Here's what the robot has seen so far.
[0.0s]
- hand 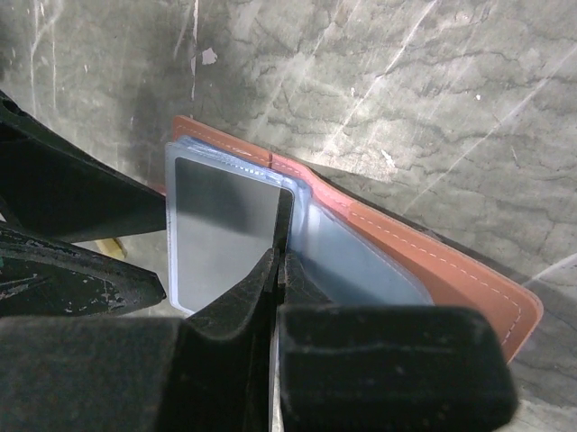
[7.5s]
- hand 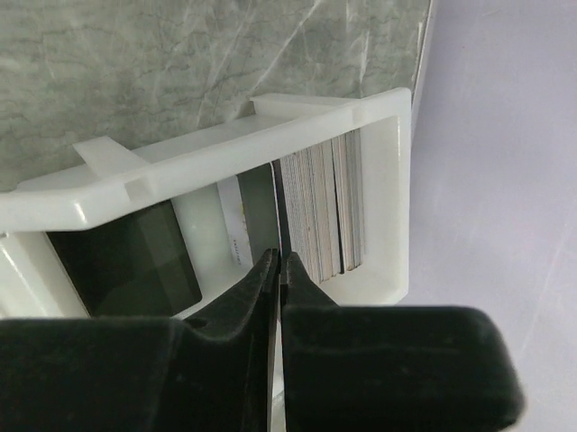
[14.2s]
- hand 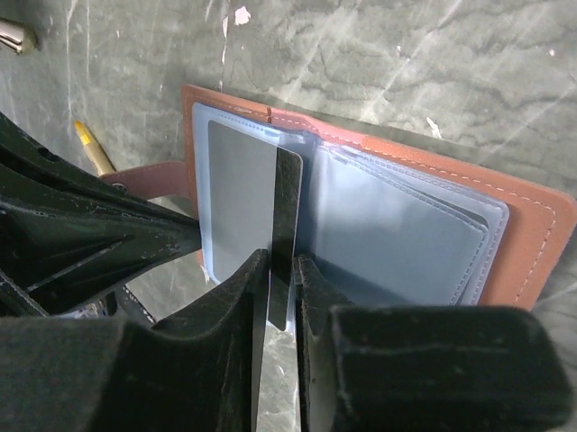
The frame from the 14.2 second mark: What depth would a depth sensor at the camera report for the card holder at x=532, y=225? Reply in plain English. Around 0.089 m.
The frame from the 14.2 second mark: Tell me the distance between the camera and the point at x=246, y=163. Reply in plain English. I'd estimate 0.143 m.
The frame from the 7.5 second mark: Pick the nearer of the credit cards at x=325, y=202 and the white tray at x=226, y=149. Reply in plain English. The white tray is in front.
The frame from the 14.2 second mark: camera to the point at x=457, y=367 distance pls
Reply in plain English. I'd say 0.031 m.
